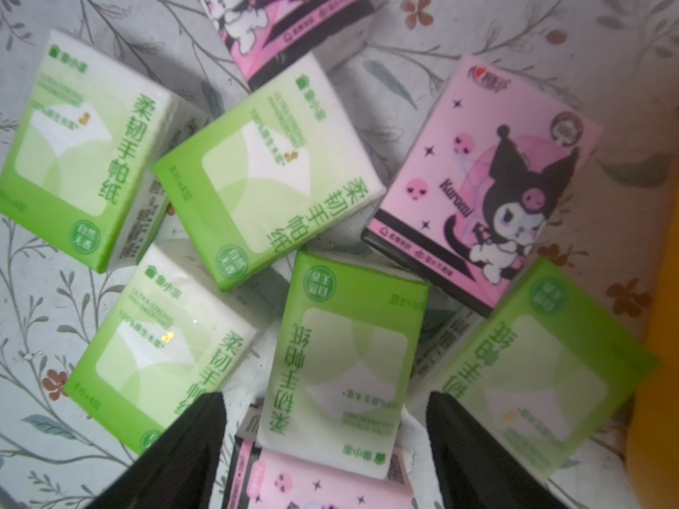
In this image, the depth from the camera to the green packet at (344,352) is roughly 11 cm.
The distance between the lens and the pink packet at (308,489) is 11 cm.
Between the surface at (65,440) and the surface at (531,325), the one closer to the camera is the surface at (531,325).
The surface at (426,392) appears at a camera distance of 11 cm.
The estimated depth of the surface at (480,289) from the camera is 10 cm.
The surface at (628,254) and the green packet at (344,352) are 13 cm apart.
